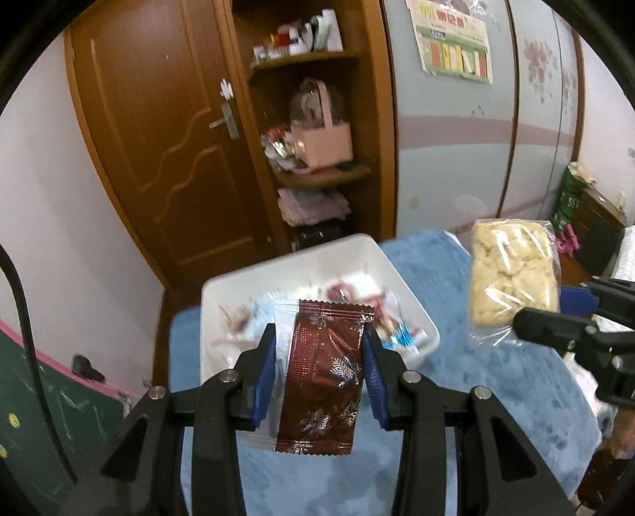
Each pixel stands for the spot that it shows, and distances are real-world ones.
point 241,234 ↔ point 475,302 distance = 141.4 cm.
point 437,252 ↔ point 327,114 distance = 55.6 cm.
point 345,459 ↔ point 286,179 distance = 79.2 cm.
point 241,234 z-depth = 140.7 cm.
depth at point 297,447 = 8.8 cm.
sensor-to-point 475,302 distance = 11.8 cm.
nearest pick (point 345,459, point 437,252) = Point 345,459.
